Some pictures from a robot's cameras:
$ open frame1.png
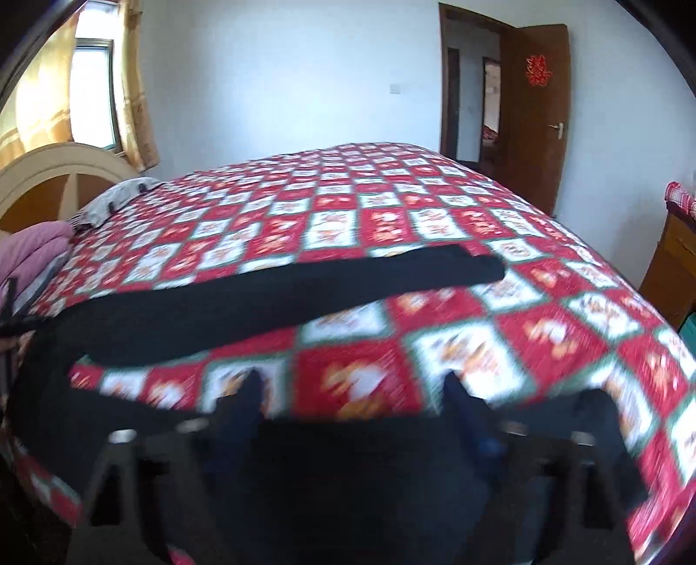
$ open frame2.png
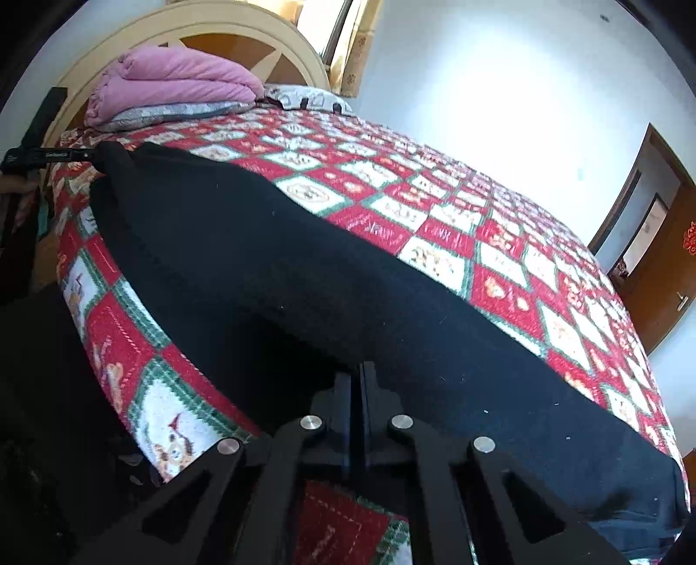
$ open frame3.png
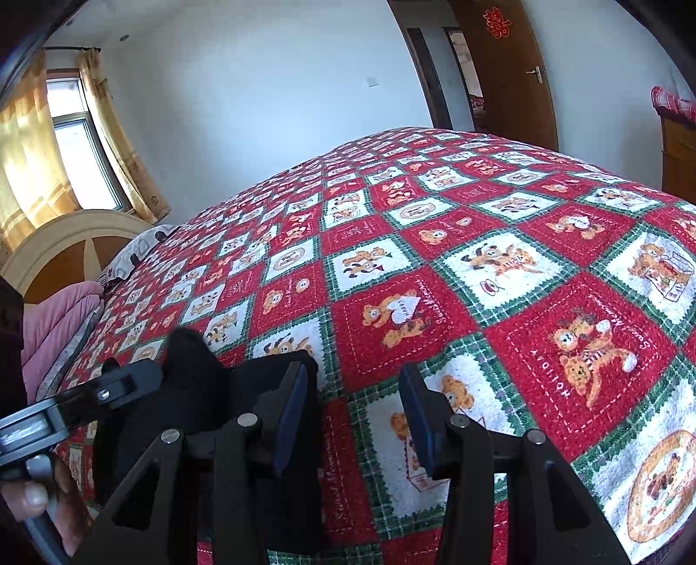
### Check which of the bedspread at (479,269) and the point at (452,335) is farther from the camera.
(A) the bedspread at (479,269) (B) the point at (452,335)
A

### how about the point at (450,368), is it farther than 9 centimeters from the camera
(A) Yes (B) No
A

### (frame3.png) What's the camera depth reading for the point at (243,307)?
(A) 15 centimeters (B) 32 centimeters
B

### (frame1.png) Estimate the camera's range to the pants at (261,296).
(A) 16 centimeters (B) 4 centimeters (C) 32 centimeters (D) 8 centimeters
C

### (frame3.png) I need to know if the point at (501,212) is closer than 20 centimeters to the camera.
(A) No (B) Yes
A

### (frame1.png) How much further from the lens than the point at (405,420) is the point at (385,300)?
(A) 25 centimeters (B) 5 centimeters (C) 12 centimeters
C

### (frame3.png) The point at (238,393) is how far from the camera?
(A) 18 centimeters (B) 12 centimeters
A

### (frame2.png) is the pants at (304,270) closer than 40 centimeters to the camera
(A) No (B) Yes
B

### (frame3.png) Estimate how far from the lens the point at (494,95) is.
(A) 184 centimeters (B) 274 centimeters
A

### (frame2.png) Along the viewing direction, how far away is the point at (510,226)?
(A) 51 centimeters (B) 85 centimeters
A

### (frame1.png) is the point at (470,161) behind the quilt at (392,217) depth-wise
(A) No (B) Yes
B

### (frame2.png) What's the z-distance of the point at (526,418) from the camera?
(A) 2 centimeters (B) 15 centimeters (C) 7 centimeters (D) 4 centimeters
B

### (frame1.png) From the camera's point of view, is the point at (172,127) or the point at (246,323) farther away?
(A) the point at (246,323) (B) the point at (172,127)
B

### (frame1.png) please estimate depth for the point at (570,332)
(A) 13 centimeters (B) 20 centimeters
B

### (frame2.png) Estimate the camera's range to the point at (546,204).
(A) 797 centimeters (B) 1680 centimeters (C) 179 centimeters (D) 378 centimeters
C

